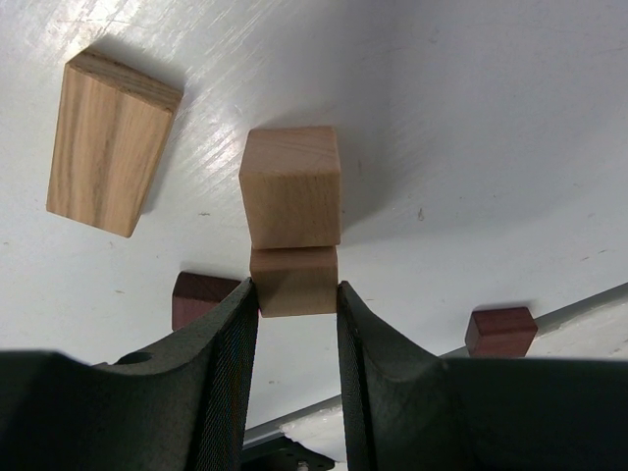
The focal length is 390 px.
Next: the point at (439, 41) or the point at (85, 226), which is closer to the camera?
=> the point at (439, 41)
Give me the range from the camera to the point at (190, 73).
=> approximately 11.9 centimeters
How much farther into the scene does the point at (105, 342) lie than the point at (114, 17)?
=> approximately 11.7 centimeters
